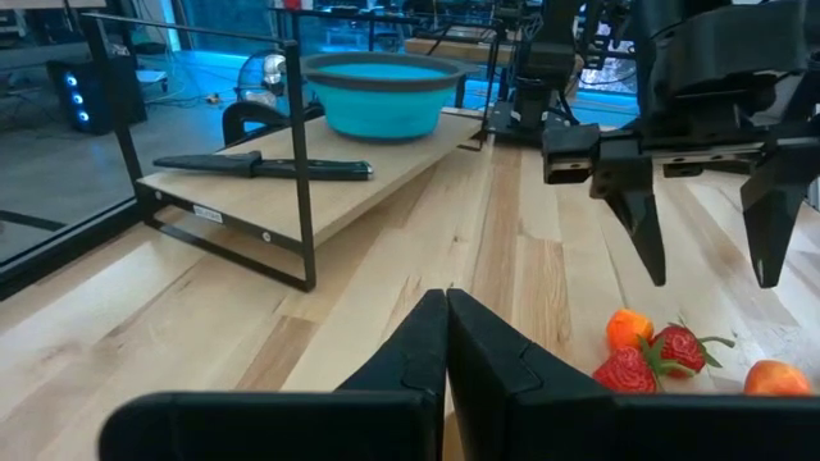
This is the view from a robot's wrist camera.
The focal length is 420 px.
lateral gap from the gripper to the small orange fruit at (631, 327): right by 14 cm
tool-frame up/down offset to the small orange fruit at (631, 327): down by 10 cm
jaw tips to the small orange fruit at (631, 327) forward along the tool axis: 14 cm
